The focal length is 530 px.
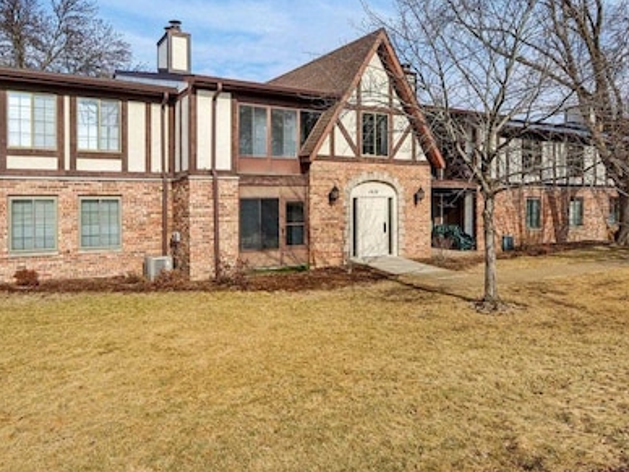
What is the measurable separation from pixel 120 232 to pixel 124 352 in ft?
25.5

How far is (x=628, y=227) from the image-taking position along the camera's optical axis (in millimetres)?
24131

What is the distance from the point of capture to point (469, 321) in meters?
10.1

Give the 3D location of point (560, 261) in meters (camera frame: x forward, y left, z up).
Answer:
(18.94, -8.64, -0.91)

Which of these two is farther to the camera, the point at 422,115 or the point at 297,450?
the point at 422,115

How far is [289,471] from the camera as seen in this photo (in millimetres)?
4581

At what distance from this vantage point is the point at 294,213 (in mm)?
16726

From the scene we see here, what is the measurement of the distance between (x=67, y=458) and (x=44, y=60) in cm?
2856

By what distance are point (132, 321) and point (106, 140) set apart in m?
6.97

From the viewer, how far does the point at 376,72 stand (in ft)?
57.1

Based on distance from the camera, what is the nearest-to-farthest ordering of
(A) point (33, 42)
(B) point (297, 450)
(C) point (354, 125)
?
(B) point (297, 450)
(C) point (354, 125)
(A) point (33, 42)

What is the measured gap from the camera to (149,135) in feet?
50.8

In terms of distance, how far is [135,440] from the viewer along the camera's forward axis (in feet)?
17.1

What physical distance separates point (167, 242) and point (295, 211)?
13.4 feet

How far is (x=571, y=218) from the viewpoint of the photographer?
2611 cm

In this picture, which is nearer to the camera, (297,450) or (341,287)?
(297,450)

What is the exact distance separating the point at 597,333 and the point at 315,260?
9.13 meters

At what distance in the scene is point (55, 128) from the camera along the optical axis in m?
14.3

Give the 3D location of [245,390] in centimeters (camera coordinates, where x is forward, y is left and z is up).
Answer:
(660, 87, -193)

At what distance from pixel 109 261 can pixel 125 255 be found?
0.49 m

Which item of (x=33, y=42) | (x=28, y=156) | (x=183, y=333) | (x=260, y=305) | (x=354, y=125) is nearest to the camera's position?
(x=183, y=333)

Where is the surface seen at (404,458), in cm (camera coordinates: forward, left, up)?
(478, -80, -199)

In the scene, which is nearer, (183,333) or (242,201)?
(183,333)
